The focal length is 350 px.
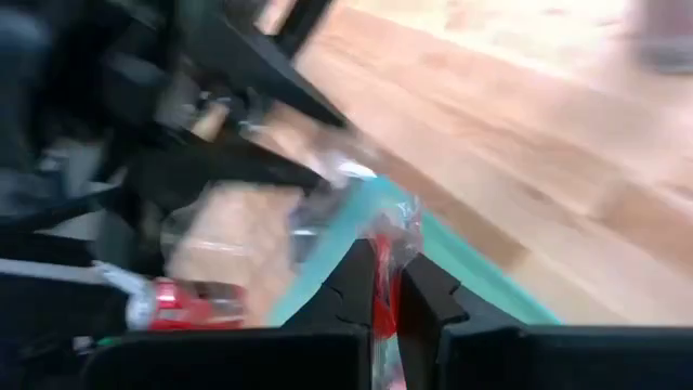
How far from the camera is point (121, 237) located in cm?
17.1

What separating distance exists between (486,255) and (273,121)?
390 millimetres

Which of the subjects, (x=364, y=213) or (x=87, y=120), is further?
(x=364, y=213)

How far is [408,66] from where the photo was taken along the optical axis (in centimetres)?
41.2

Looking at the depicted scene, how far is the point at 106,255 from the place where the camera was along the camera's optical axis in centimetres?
17.5

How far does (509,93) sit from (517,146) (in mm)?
55

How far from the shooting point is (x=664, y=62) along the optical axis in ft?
0.802

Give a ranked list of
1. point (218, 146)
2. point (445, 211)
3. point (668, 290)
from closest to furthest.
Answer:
point (218, 146)
point (668, 290)
point (445, 211)

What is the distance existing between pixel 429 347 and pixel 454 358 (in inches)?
0.47

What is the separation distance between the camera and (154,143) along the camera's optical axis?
163 millimetres

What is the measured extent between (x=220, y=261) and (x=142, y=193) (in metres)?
0.388

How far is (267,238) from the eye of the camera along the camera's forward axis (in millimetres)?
480

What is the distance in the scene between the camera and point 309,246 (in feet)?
1.353

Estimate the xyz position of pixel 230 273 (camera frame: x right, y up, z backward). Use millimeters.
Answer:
(-180, -115, -510)

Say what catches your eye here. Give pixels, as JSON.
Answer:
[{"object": "red wrapper", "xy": [381, 284]}]

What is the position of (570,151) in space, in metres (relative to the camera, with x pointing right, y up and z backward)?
(0.175, 0.035, -0.281)

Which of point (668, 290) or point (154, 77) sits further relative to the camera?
point (668, 290)

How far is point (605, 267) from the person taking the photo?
0.245m
